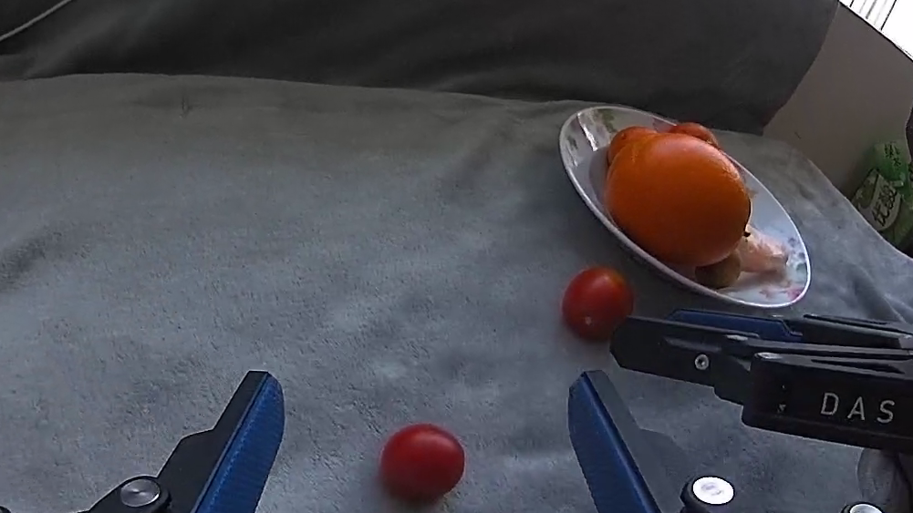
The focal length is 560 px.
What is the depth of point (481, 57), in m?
0.395
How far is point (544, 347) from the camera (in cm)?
22.6
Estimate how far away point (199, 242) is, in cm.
21.5
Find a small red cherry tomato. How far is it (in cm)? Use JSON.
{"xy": [597, 302], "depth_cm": 22.7}
